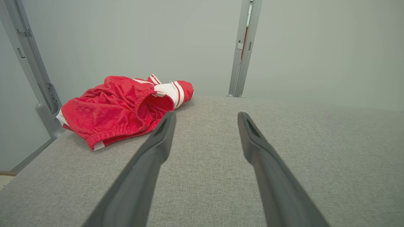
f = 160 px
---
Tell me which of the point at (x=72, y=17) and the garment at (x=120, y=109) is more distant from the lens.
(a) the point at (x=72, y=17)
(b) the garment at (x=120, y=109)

a

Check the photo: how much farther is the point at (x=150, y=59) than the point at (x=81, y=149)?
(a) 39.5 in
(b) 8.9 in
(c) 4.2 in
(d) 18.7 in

d

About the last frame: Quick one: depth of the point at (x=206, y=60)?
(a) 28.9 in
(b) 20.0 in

a

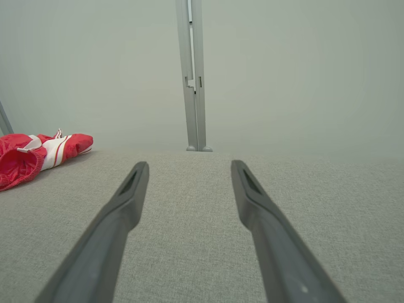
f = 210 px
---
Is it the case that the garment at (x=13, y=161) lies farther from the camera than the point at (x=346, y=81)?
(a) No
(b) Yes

a

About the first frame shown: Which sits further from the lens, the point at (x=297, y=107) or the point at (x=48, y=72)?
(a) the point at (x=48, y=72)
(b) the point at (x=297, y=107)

a

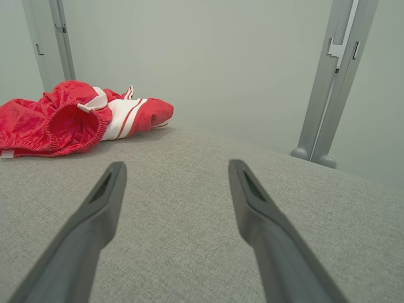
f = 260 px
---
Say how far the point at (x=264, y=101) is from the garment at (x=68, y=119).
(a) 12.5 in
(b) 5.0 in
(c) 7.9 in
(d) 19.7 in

d

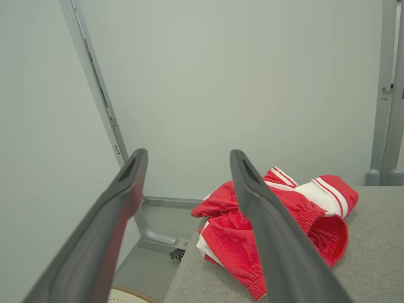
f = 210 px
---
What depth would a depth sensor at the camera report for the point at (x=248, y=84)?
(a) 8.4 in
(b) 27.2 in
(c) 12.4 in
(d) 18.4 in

b

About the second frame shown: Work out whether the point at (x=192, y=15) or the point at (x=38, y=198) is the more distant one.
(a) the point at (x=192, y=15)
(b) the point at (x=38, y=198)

a

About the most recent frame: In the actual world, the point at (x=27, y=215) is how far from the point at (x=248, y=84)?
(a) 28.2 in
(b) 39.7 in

a

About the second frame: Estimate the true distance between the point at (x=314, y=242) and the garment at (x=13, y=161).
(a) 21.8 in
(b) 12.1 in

a

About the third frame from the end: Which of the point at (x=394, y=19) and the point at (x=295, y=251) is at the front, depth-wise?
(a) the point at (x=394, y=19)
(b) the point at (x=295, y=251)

b

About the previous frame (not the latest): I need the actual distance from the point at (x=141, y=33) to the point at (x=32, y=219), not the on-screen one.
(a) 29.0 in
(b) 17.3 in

a

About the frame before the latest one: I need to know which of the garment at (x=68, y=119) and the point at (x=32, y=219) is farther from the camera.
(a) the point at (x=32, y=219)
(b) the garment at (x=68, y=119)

b

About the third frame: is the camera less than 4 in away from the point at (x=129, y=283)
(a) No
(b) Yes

a

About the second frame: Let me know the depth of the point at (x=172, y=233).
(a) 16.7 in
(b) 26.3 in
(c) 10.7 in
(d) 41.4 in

c

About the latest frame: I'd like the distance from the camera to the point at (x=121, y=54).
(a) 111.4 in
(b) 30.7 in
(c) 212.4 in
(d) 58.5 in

b

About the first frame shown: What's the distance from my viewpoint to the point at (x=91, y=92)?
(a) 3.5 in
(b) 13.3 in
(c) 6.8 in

b

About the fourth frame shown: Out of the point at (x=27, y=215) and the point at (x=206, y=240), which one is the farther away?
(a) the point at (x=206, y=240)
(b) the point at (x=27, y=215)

b

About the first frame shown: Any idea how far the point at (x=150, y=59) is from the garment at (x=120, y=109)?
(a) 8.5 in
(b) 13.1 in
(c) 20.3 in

c

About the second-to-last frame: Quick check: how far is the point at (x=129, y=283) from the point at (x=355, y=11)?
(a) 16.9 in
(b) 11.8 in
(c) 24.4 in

c

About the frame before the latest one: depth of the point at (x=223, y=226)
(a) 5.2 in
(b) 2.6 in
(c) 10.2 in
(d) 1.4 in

c

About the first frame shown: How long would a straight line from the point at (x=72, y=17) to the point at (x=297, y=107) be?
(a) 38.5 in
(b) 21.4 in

a

